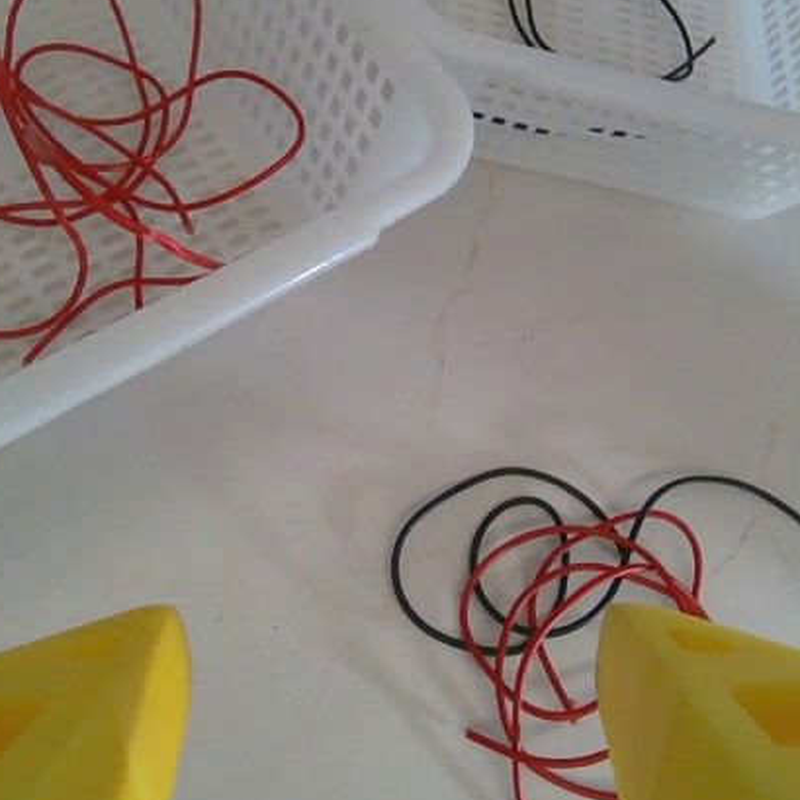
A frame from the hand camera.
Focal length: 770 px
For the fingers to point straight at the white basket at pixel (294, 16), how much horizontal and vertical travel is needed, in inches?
left by 1.5; up by 2.5
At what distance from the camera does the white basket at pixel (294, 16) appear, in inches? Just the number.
12.5
